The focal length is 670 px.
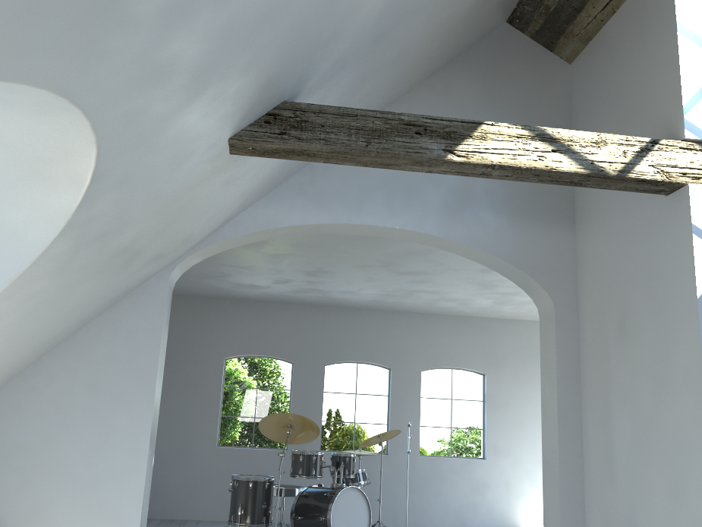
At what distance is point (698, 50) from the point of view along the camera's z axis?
368 cm

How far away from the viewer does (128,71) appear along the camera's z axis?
85.4 inches

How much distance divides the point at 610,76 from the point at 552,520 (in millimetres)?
2911

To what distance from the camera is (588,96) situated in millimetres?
4700

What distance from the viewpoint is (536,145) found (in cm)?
343

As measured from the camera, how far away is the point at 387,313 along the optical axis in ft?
31.9

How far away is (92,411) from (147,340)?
524 mm

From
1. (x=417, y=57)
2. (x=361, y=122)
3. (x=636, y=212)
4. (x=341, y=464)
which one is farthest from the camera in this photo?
(x=341, y=464)

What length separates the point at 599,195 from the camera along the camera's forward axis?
444 cm

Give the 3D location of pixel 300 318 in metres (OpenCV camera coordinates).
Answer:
(-0.71, 0.78, 9.54)

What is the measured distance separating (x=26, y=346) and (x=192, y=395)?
5.55 metres

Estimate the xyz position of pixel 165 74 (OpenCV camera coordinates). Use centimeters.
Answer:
(-65, -66, 234)

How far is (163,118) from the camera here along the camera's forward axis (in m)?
2.60

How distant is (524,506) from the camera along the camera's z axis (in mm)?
9349

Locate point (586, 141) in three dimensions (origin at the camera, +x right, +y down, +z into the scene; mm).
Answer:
(1211, -627, 3476)

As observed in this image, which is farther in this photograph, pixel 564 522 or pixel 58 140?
pixel 564 522

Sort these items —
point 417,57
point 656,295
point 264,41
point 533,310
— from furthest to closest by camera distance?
point 533,310, point 417,57, point 656,295, point 264,41

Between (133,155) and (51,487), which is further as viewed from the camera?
(51,487)

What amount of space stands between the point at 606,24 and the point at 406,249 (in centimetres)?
266

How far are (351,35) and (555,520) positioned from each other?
10.6ft

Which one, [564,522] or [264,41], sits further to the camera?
[564,522]

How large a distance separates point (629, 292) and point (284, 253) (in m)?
3.62

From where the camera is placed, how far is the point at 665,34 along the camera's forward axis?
3.81 meters
